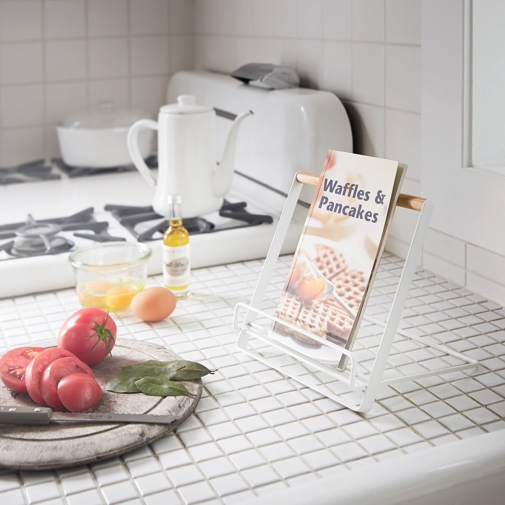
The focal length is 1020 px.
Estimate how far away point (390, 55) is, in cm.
146.0
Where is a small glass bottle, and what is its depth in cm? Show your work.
Position in the image: (176, 251)
Endpoints: (174, 195), (178, 297)
Size in pixels = sqrt((178 - 174)^2 + (297 - 195)^2) = 102 px
Real size ≈ 13.6 cm
Distance from the camera = focal length * real size / size in pixels = 1020 * 13.6 / 102 = 136.0 cm
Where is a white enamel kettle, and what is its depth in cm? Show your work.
Position in the image: (187, 157)
Endpoints: (177, 97), (198, 215)
Size in pixels = sqrt((198 - 177)^2 + (215 - 97)^2) = 120 px
Real size ≈ 18.1 cm
Distance from the camera = focal length * real size / size in pixels = 1020 * 18.1 / 120 = 153.8 cm
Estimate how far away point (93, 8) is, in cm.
203.3
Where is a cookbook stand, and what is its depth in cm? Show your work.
Position in the image: (366, 345)
Endpoints: (239, 303), (476, 367)
Size in pixels = sqrt((476 - 239)^2 + (367 - 303)^2) = 245 px
Real size ≈ 28.0 cm
Distance from the camera = focal length * real size / size in pixels = 1020 * 28.0 / 245 = 116.6 cm
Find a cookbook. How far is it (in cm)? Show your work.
Position in the image: (339, 252)
Endpoints: (305, 353), (370, 156)
Size in pixels = sqrt((370 - 305)^2 + (353 - 156)^2) = 207 px
Real size ≈ 22.8 cm
Distance from the camera = focal length * real size / size in pixels = 1020 * 22.8 / 207 = 112.3 cm
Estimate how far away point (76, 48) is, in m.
2.04
